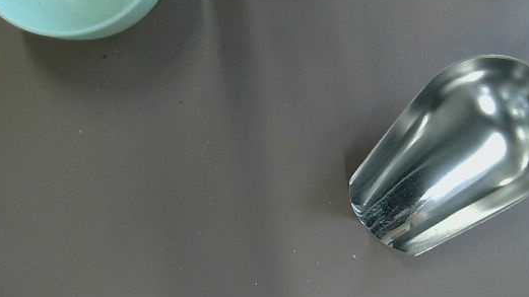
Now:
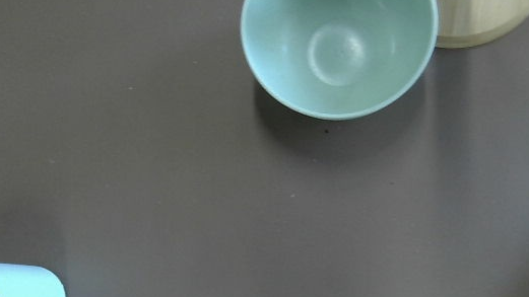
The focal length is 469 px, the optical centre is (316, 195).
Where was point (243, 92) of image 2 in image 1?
[10, 28]
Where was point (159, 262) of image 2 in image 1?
out of view
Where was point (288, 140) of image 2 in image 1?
[66, 72]
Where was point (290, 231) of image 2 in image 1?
[85, 169]
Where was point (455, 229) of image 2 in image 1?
[250, 138]
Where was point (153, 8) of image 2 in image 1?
out of view
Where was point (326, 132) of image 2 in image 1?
[104, 57]
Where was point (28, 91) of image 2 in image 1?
out of view
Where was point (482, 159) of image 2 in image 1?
[267, 61]
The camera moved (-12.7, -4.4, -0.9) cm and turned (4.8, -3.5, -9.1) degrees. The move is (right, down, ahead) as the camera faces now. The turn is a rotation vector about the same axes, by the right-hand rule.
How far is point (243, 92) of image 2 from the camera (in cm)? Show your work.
Same point in image 1: (10, 28)
Lens distortion: small
With the camera's turn undone = (10, 28) rotated by (-4.8, 3.5, 9.1) degrees = (82, 35)
Shift in x = 82 - 243 = -161 px
Pixels from centre = 82 - 316 = -234 px
Depth = (focal length * move right - pixels from centre * move ahead) / shift = (469 * (-12.7) - (-234) * (-0.9)) / (-161) = (-5956.3 - 210.6) / (-161) = -6166.9 / (-161) = 38.3 cm
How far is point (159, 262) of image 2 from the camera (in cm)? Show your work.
Same point in image 1: out of view, so can't triangulate
Estimated depth ≈ 38.1 cm
